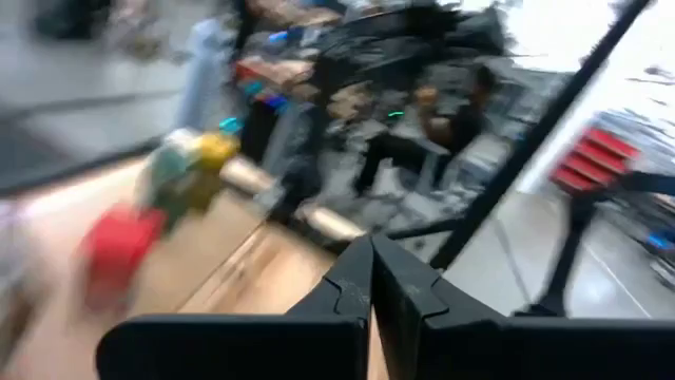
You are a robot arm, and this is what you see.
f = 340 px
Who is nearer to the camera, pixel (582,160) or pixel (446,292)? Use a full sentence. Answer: When pixel (582,160) and pixel (446,292) are compared by distance to the camera, the closer is pixel (446,292).
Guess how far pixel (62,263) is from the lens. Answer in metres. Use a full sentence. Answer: Looking through the camera, pixel (62,263) is about 0.49 m away.
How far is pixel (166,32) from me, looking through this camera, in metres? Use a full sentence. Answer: The depth at pixel (166,32) is 4.32 m.
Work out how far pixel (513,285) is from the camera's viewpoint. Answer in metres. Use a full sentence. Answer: The picture puts pixel (513,285) at a depth of 2.85 m.
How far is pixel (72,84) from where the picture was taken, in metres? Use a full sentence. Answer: Looking through the camera, pixel (72,84) is about 2.65 m away.
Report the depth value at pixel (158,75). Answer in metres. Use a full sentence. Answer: Pixel (158,75) sits 3.65 m from the camera.
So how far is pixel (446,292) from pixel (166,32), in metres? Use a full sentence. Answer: The distance separating pixel (446,292) and pixel (166,32) is roughly 5.23 m.
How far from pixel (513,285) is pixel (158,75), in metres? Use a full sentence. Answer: A straight line from pixel (158,75) to pixel (513,285) would be 4.05 m long.
